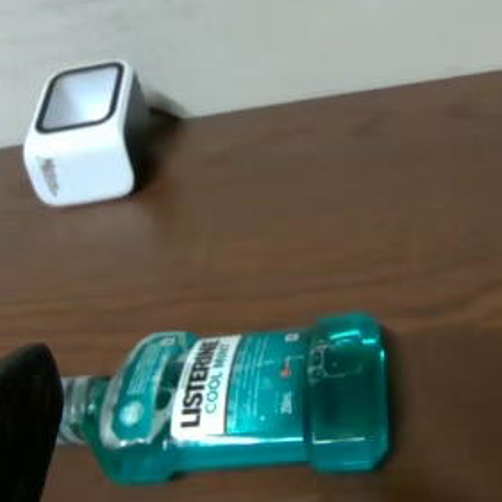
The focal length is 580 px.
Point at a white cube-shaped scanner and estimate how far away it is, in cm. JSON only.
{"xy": [84, 145], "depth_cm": 46.7}
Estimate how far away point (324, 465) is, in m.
0.24
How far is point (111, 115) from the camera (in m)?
0.48
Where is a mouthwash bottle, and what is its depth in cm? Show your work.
Pixel: (263, 397)
Edges: (219, 337), (226, 467)
Span in pixels = sqrt((226 - 219)^2 + (467 - 337)^2) = 130 px
Physical span ≈ 5.9 cm
Depth = focal length * physical span / span in pixels = 580 * 5.9 / 130 = 26.3 cm
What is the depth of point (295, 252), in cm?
39.5
